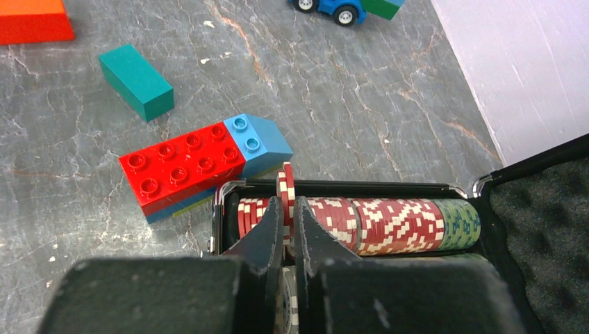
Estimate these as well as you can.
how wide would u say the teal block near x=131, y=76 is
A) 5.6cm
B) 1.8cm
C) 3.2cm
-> C) 3.2cm
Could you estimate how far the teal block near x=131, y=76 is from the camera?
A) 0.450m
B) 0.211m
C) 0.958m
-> B) 0.211m
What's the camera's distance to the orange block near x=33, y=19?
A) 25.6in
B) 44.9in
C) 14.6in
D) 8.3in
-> D) 8.3in
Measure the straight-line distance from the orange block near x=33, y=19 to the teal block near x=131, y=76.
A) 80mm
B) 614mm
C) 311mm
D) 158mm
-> A) 80mm
